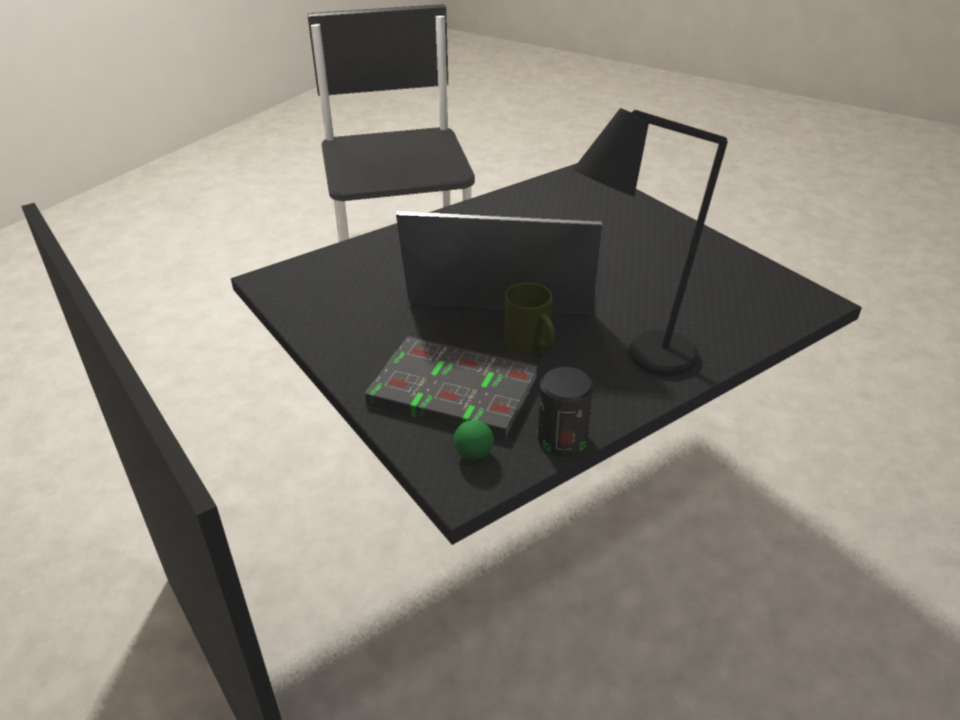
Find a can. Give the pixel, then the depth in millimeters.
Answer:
(564, 410), 1118 millimeters

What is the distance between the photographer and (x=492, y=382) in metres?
1.271

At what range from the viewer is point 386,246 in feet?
5.390

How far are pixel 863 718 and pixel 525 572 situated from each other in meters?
0.735

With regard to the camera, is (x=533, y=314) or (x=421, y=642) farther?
(x=421, y=642)

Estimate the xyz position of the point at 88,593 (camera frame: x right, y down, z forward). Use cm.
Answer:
(-88.1, 52.5, 184.4)

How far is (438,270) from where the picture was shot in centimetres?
140.5

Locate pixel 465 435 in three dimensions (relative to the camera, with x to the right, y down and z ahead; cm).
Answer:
(-2.0, 10.5, 113.7)

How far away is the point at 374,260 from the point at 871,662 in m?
1.310

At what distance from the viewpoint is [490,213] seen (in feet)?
5.736

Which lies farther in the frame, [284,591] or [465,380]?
[284,591]

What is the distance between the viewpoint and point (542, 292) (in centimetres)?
136.2

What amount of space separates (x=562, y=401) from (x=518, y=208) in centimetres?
76.0

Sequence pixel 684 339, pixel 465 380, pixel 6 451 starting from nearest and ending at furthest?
pixel 465 380, pixel 684 339, pixel 6 451

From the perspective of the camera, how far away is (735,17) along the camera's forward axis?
417.8cm

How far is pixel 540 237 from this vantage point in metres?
1.321

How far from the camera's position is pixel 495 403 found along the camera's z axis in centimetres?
123.2

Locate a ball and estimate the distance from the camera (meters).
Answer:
(473,440), 1.133 meters

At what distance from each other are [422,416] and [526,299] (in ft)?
0.948
